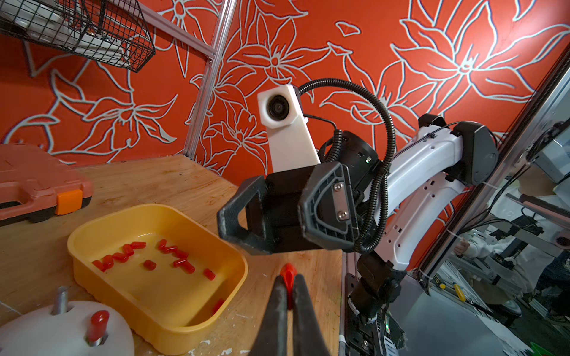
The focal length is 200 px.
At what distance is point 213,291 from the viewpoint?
14.11 inches

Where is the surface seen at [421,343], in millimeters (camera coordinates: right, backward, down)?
(305, -458, 368)

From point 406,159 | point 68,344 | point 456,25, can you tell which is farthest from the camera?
point 456,25

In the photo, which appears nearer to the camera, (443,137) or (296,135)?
(296,135)

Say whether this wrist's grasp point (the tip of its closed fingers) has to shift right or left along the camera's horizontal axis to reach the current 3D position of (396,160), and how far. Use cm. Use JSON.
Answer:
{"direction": "right", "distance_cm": 18.0}

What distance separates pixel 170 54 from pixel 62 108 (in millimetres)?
317

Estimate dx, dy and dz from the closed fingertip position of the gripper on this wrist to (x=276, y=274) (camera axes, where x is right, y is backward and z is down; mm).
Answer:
(-27, -367, 171)

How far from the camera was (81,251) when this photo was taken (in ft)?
0.952

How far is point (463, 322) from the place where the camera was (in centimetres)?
59.7

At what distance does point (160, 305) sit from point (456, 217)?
824 mm

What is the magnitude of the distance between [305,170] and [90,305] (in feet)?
0.748

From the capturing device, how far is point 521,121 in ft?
1.877

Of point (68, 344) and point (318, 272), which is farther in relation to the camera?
point (318, 272)

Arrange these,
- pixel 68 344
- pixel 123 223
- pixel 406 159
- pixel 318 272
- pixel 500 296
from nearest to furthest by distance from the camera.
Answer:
1. pixel 68 344
2. pixel 406 159
3. pixel 123 223
4. pixel 318 272
5. pixel 500 296

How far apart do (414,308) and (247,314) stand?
49.0 cm

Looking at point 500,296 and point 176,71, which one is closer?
point 176,71

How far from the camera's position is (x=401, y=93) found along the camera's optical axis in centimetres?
65.4

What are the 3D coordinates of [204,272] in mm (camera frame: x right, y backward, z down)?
(-161, -381, 179)

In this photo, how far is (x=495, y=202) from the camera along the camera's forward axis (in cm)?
59.0

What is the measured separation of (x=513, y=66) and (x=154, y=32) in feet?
3.381

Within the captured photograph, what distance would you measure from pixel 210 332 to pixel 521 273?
1514mm

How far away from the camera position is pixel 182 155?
2.674 feet

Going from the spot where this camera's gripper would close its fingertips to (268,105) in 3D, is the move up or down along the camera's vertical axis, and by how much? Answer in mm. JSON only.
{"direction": "up", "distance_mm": 114}

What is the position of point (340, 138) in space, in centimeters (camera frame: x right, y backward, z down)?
(5.2, -20.2, -3.2)

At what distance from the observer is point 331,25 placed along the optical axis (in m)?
0.675

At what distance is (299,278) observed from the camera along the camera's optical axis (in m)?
0.090

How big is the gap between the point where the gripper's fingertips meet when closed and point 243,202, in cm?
8.9
